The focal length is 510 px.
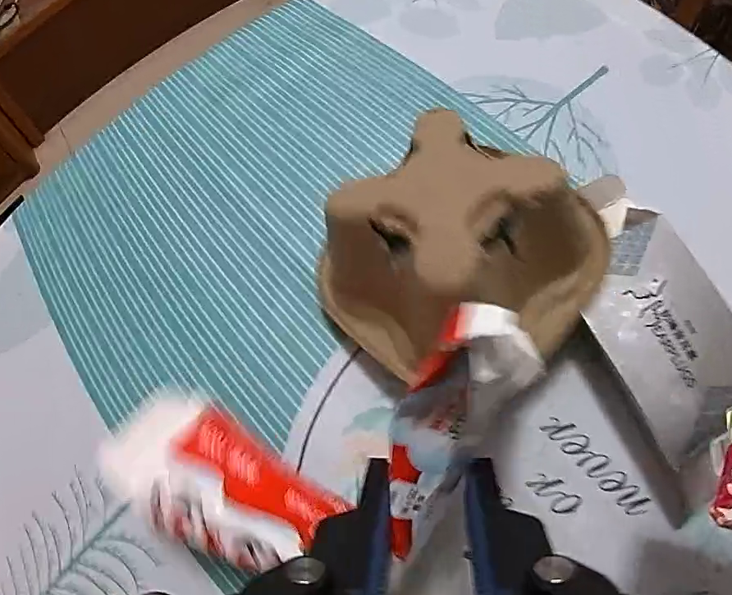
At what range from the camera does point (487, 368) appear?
10.6 centimetres

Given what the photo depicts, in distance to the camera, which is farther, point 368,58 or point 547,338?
point 368,58

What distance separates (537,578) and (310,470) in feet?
0.369

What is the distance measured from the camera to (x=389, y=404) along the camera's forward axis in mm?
178

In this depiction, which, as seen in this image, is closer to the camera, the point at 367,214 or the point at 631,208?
the point at 367,214

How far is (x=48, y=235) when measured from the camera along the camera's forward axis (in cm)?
23.0

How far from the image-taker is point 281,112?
0.240 metres

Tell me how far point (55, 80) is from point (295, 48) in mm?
1306

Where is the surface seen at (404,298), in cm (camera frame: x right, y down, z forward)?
(1.2, 0.0, 15.6)

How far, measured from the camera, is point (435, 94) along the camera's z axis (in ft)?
0.771

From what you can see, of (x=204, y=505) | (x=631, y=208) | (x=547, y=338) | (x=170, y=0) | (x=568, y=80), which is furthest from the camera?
(x=170, y=0)

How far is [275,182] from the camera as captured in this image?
22.2cm

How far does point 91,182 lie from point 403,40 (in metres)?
0.184

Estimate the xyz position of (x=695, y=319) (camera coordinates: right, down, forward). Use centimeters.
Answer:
(11.8, 0.6, 15.4)

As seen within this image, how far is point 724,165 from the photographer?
20.7 centimetres

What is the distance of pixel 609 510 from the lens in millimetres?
153

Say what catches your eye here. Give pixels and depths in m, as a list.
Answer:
- brown cup holder [463,232]: 0.141 m
- table [118,281]: 0.212 m

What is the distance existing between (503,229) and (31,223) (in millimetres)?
246
